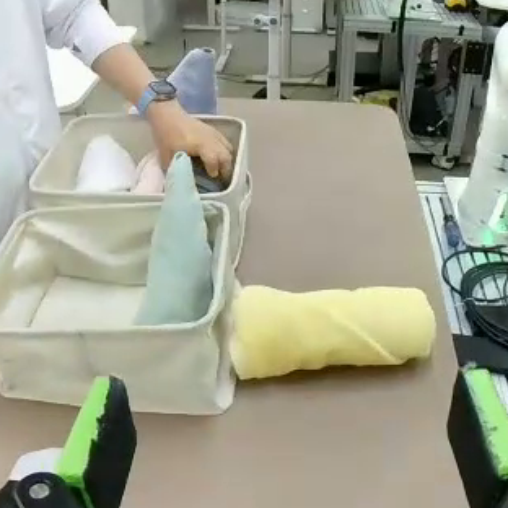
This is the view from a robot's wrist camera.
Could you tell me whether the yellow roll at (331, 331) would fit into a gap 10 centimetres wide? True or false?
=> True.
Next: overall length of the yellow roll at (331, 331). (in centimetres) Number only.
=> 22.7
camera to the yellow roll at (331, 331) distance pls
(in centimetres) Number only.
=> 63.1
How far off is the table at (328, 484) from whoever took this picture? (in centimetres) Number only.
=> 55.5
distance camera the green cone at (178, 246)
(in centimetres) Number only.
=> 63.5
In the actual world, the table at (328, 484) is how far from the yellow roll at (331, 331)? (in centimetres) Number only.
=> 16.5
